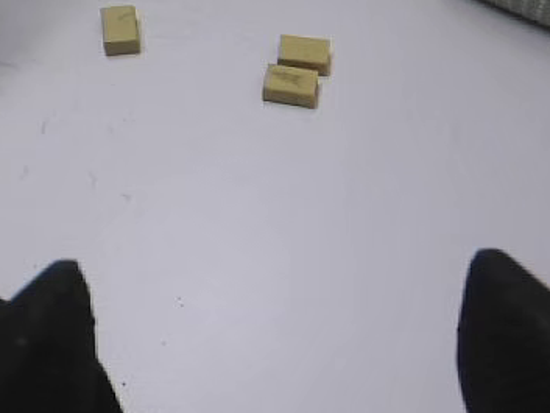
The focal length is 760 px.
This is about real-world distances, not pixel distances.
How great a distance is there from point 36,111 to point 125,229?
0.326 ft

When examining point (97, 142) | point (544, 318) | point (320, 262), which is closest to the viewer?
point (544, 318)

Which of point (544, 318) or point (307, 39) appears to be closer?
point (544, 318)

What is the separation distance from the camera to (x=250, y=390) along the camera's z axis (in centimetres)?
34.9

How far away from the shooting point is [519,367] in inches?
3.88

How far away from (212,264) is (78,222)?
74mm

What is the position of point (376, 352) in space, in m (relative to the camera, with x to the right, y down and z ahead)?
(0.047, 0.068, 0.360)

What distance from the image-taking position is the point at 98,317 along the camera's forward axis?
368 millimetres

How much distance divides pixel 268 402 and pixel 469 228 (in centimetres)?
13.9

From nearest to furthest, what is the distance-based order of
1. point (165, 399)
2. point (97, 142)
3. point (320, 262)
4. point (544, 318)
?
point (544, 318) < point (165, 399) < point (320, 262) < point (97, 142)

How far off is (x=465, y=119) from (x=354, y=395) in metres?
0.181

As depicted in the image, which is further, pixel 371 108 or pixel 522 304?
pixel 371 108

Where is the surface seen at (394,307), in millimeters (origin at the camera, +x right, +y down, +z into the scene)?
(58, 49, 373)

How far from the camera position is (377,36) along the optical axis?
481 mm

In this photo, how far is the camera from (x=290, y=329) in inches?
14.40

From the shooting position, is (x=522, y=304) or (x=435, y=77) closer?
(x=522, y=304)

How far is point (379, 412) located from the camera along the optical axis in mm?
345

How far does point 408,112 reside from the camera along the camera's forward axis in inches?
17.49

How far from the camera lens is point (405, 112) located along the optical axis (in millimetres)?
444

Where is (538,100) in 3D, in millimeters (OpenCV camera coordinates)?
(157, -63, 453)

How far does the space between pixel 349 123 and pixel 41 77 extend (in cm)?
18.5

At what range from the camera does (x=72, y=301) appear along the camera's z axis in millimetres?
109

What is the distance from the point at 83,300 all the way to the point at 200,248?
276 millimetres
